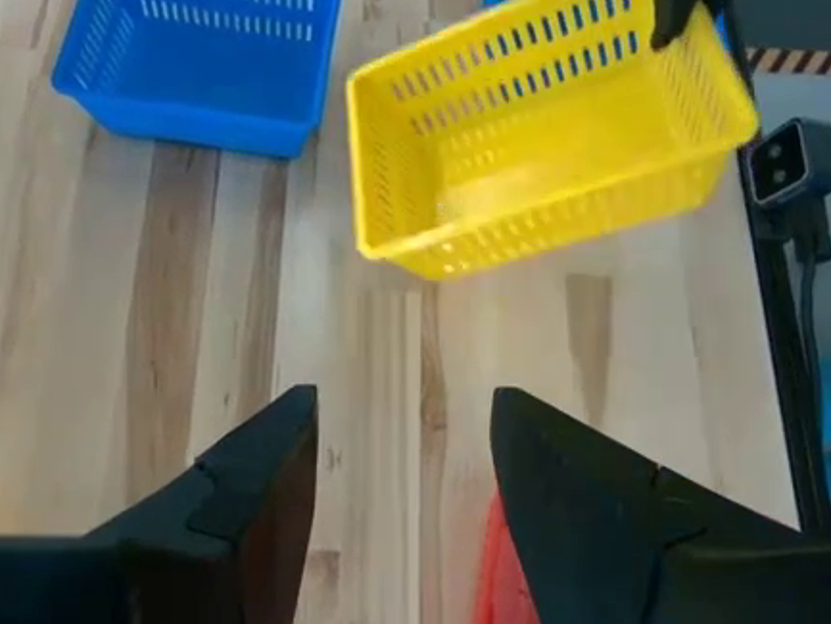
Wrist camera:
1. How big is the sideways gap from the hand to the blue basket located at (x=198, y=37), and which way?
left: 0.12 m
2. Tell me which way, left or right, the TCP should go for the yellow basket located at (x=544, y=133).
right
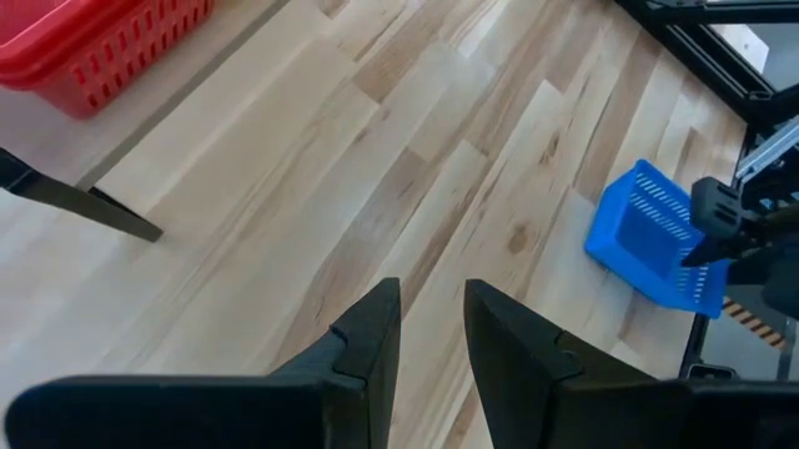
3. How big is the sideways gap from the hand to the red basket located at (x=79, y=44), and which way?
left: 0.12 m
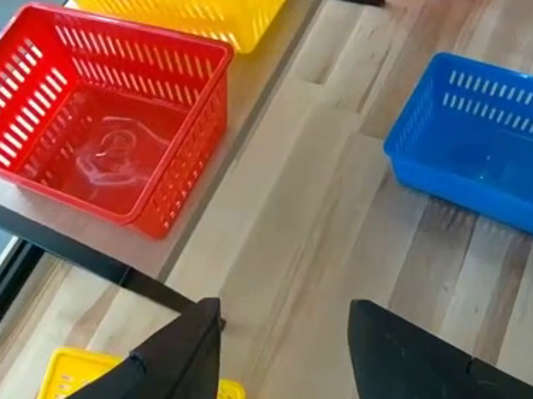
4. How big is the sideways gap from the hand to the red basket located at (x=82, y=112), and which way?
left: 0.13 m
